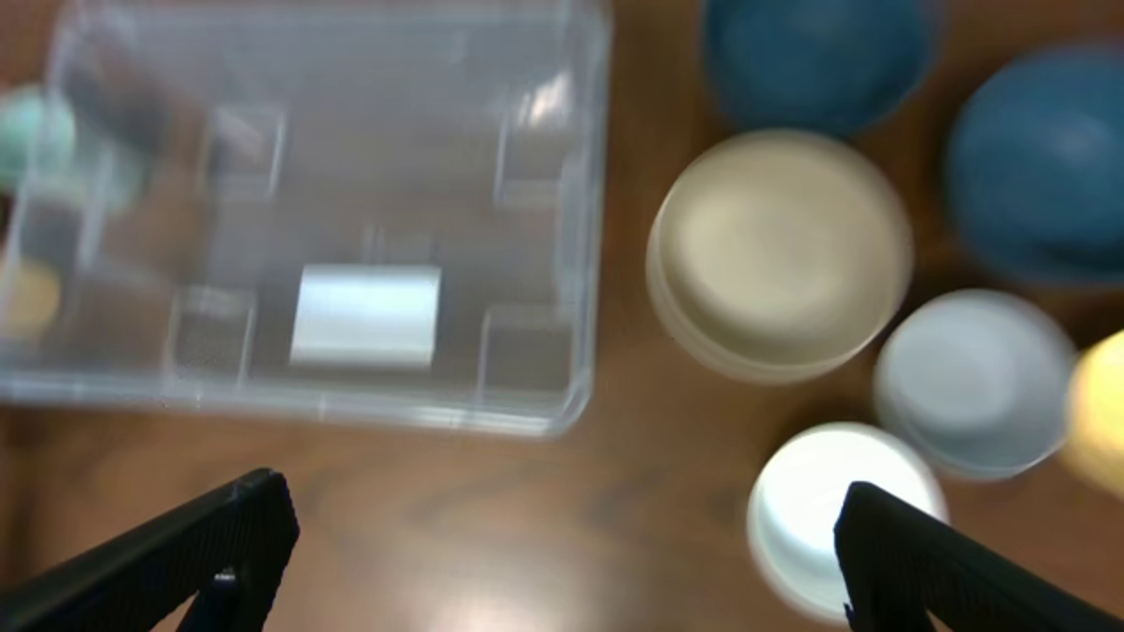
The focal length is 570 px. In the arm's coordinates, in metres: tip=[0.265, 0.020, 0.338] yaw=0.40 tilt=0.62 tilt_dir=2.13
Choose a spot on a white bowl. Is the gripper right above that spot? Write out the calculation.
White bowl: at (778, 243)
Where the gripper would land: (610, 444)
Offset right in the image ≈ 0.131 m
Offset up in the image ≈ 0.154 m
Image right, in the arm's axes = (cos(yaw), sin(yaw)) = (cos(0.40), sin(0.40)) = (0.921, 0.389)
Image up, in the arm's axes = (-sin(yaw), cos(yaw)) = (-0.389, 0.921)
Move = offset right × image right + offset up × image up = 0.131 × (0.921, 0.389) + 0.154 × (-0.389, 0.921) = (0.061, 0.193) m
Goal = tip + move = (0.265, 0.020) + (0.061, 0.193) = (0.326, 0.213) m
Distance to move = √(0.061² + 0.193²) = 0.202 m
Lined up (within 0.02 m)? 0.202 ≥ 0.02, so no
